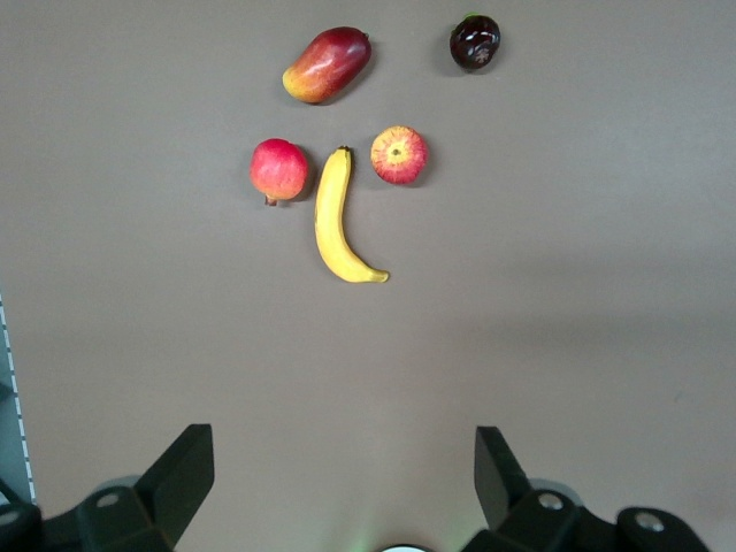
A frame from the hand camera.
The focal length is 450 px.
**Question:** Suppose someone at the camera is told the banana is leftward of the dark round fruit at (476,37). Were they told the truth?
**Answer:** yes

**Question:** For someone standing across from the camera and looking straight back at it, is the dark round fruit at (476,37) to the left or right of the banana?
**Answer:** left

